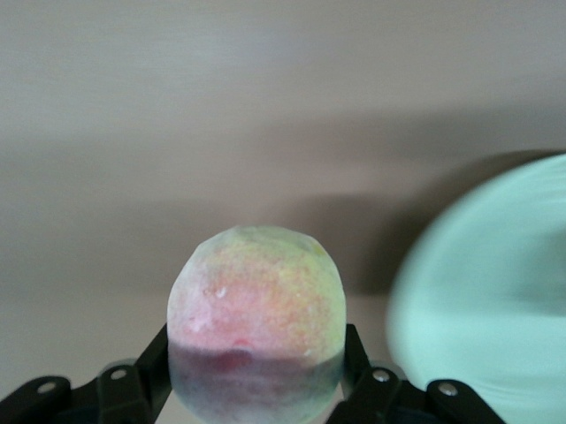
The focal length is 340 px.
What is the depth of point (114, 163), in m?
0.252
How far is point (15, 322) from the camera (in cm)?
30.8
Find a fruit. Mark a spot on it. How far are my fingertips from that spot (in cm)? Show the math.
Where the fingertips would meet: pixel (262, 337), depth ≈ 16.4 cm
Fruit: pixel (256, 308), depth ≈ 12.1 cm
Forward = object depth − fingertip depth = 12.1 − 16.4 = -4.3 cm
Right of the fingertips ≈ 0.1 cm
Down from the fingertips ≈ -2.6 cm
Total distance = √(forward² + right² + down²) = √((-4.3)² + 0.1² + (-2.6)²) = 5.0 cm
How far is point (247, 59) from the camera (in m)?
0.221
